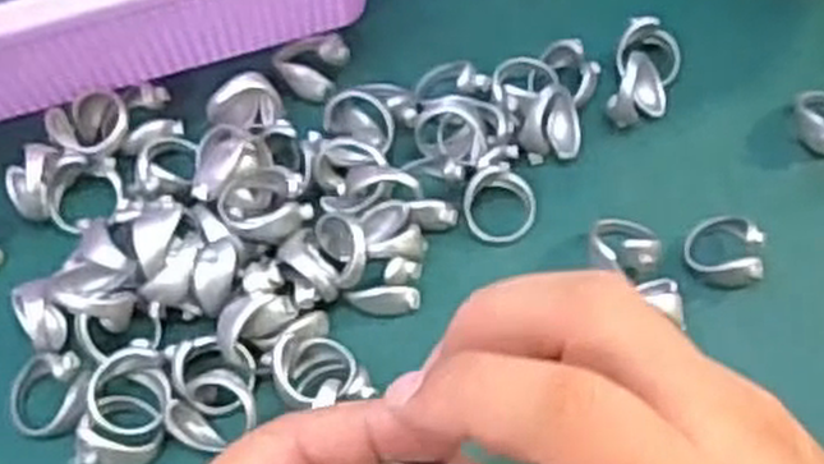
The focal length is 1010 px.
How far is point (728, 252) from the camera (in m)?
0.337
